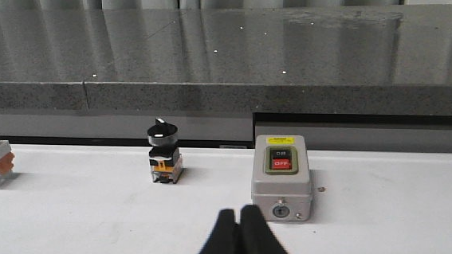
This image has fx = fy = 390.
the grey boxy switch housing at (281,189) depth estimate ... 14.8 inches
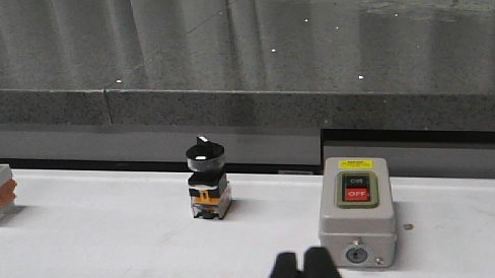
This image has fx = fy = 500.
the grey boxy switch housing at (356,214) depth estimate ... 14.8 inches
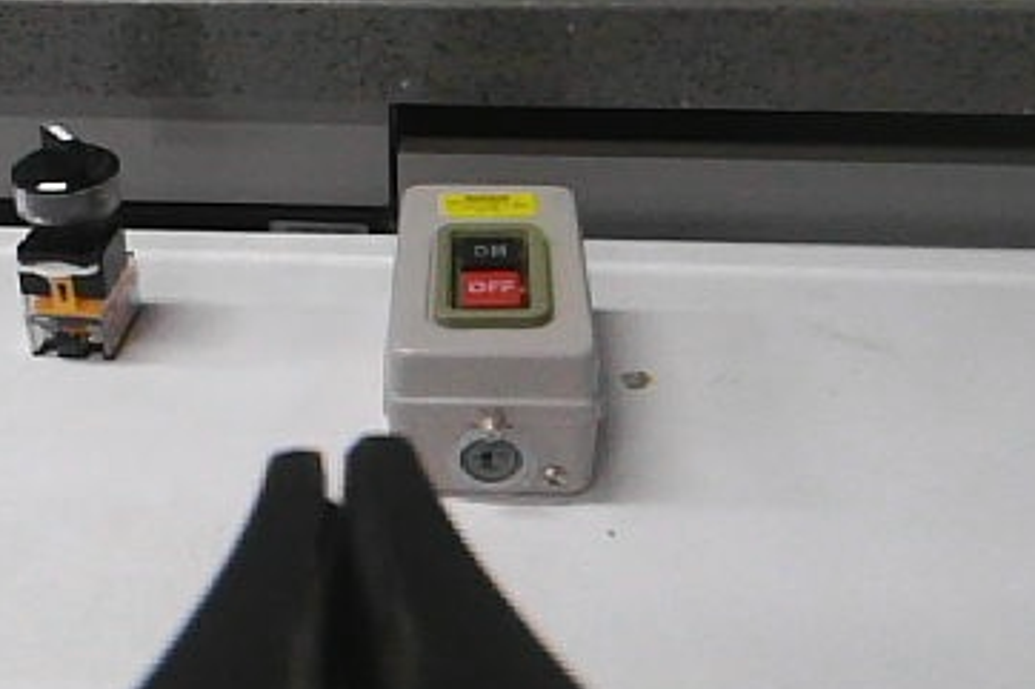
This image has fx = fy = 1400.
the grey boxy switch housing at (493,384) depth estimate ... 14.8 inches
